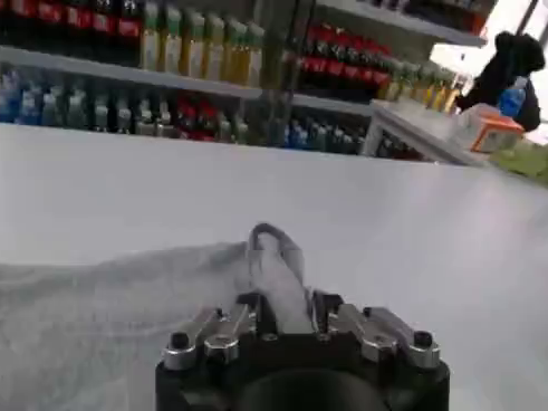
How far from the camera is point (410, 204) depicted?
0.584m

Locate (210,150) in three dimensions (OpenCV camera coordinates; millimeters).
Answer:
(-100, -87, 578)

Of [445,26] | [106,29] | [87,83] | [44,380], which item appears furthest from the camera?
[445,26]

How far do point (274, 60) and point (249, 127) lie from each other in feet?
0.937

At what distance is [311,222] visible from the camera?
45.9 centimetres

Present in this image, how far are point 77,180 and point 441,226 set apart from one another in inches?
19.26

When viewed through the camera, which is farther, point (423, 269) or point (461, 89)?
point (461, 89)

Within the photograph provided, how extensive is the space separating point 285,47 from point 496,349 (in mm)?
1111

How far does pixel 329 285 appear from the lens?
1.177ft

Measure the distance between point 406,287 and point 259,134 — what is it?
3.574ft

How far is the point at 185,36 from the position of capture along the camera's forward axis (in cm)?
122.3

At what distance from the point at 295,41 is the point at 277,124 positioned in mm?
286

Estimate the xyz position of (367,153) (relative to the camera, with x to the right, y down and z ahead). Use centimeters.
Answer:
(36.3, -20.1, 143.9)

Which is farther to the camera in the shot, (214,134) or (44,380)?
(214,134)

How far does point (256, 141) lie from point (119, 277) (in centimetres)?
118.5

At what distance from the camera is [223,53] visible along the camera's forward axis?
1274 millimetres

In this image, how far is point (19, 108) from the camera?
3.795ft

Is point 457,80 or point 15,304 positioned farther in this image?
point 457,80

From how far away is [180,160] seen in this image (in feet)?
1.708

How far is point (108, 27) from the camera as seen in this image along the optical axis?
1.125 meters

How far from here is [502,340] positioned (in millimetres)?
353

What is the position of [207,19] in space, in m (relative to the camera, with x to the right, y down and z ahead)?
(-0.228, -0.633, 1.253)

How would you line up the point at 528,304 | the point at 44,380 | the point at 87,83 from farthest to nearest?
1. the point at 87,83
2. the point at 528,304
3. the point at 44,380
